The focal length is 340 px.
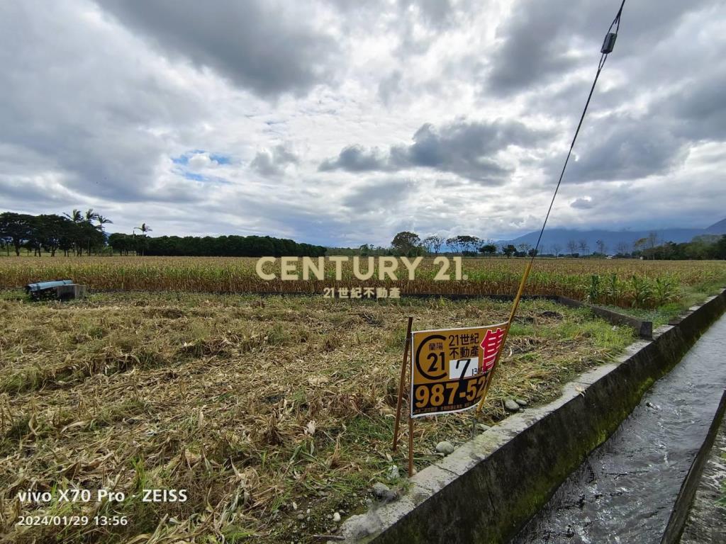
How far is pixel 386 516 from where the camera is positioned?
1.79m

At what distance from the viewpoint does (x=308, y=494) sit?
200 centimetres

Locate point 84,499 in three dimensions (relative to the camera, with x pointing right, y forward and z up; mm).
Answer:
(-1529, 1880, -1249)

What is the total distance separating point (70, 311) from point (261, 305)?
3803mm

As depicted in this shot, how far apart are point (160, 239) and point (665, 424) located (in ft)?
227

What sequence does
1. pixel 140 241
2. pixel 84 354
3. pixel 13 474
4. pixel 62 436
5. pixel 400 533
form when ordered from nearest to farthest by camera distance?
pixel 400 533 → pixel 13 474 → pixel 62 436 → pixel 84 354 → pixel 140 241

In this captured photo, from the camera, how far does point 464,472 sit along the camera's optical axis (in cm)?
218

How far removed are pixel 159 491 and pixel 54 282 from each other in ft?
35.7

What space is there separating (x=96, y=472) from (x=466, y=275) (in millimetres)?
11430

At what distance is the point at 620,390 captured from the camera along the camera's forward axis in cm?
423

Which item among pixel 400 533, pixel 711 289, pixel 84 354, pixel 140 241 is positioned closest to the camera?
pixel 400 533

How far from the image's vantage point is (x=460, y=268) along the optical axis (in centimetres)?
1314

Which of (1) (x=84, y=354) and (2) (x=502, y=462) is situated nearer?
(2) (x=502, y=462)

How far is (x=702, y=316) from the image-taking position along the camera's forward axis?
9.12 m

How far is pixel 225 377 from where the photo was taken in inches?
153

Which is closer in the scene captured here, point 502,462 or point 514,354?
point 502,462

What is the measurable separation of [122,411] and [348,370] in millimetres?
2201

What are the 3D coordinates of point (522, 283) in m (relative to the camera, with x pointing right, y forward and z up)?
(1.35, 2.88, -0.10)

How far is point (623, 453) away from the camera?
11.2 ft

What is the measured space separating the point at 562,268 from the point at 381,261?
12677mm

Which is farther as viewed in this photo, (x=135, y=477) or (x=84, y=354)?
(x=84, y=354)

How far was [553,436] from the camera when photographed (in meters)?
3.02

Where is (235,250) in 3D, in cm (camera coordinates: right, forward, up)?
(-2134, 5738, 363)
